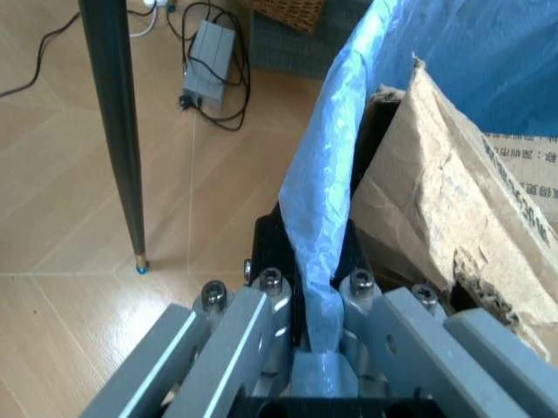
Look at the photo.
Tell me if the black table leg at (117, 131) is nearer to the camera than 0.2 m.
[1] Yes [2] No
2
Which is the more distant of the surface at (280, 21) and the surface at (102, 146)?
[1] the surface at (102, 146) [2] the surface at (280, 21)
2
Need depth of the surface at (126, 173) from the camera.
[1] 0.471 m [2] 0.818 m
1
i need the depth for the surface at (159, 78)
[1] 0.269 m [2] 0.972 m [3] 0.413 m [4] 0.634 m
2
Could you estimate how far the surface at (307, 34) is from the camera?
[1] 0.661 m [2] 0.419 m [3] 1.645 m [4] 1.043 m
4
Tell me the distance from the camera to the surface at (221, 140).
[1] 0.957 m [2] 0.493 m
1
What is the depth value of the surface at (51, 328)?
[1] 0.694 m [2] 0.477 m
1
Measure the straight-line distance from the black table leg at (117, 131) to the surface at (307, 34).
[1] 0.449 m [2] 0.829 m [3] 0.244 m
2
